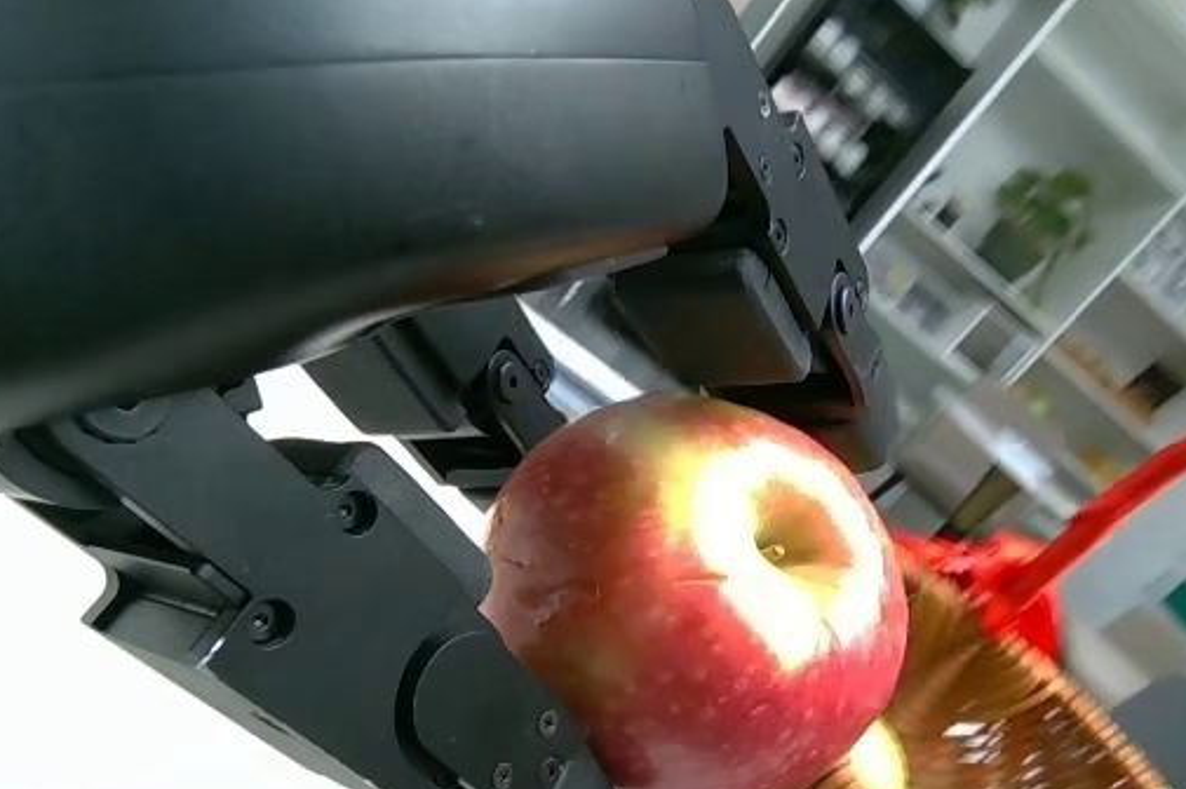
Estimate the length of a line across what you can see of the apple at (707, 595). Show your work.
True size: about 6.5 cm
Edges: (574, 423), (834, 759)
Size in the image = sqrt((834 - 574)^2 + (759 - 423)^2) = 425 px
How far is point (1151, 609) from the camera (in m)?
3.181
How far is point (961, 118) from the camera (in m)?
3.297
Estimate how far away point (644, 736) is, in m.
0.125
